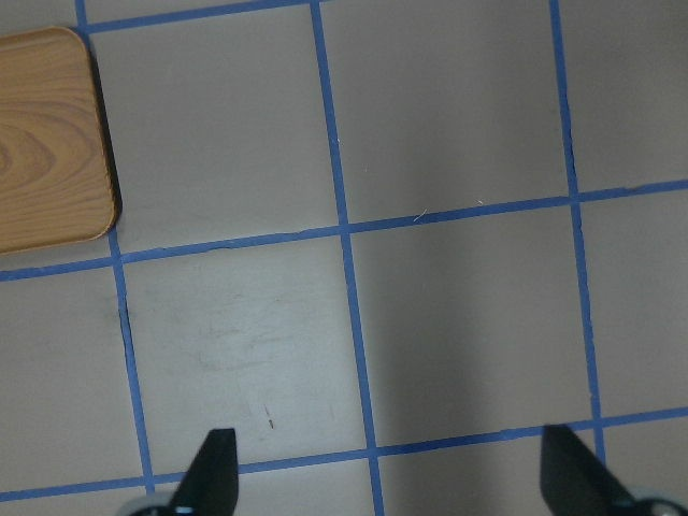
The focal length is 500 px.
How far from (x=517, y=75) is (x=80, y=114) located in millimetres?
455

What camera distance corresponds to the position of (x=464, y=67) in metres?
0.513

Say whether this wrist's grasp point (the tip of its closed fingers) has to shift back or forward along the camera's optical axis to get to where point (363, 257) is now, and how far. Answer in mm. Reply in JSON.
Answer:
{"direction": "forward", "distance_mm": 362}

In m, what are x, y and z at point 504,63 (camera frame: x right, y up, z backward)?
(0.161, 0.199, -0.512)

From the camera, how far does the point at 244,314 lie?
526 mm

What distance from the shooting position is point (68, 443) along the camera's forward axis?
21.01 inches

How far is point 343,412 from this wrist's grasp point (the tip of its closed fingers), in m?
0.385

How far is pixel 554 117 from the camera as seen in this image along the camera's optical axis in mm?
514

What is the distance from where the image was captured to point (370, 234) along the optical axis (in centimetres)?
52.1

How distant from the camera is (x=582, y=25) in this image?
510mm

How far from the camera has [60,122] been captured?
515mm

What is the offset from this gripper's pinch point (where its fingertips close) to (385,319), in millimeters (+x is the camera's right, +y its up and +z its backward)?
(27, -8, -365)

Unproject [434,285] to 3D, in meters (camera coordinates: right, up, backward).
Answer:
(0.090, -0.030, -0.523)

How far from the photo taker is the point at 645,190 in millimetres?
517

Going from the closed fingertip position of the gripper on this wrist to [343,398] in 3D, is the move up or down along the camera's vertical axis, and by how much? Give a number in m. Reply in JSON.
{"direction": "down", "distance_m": 0.092}

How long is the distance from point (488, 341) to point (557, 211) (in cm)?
15.4

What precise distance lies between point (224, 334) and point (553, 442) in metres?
0.434

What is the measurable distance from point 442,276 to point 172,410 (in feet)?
1.051

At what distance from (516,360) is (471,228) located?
0.148 meters

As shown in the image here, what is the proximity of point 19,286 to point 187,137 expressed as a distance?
23.9cm

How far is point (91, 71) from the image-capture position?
51.4cm

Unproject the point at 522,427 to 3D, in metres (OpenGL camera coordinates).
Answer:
(0.186, -0.182, -0.530)
